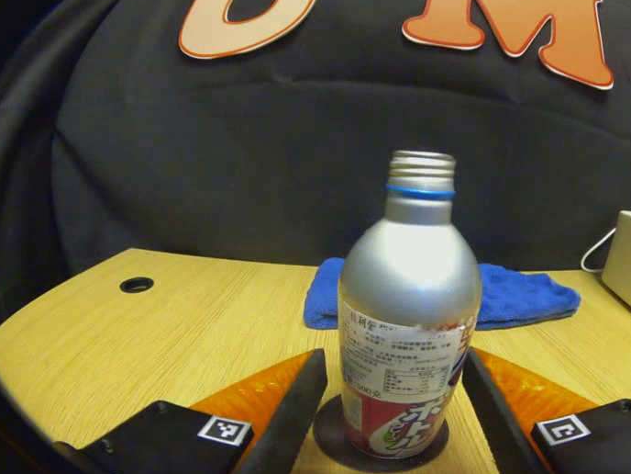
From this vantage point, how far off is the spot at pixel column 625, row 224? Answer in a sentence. Relative to the camera, the spot at pixel column 625, row 224 sits at a depth of 271 mm.
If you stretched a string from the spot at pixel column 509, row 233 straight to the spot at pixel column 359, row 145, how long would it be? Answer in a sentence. From the spot at pixel column 509, row 233 to the spot at pixel column 359, row 145 it is 268 mm.
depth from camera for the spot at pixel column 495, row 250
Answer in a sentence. The distance from the camera to the spot at pixel column 495, row 250 comes out to 386 mm.
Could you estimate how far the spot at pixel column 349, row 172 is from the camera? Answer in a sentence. Relative to the camera, the spot at pixel column 349, row 172 sits at a depth of 372 mm.
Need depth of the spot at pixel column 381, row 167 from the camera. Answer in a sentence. The distance from the camera to the spot at pixel column 381, row 167 is 361 mm.
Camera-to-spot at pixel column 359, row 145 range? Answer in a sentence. From where the picture was taken, the spot at pixel column 359, row 145 is about 354 mm away.
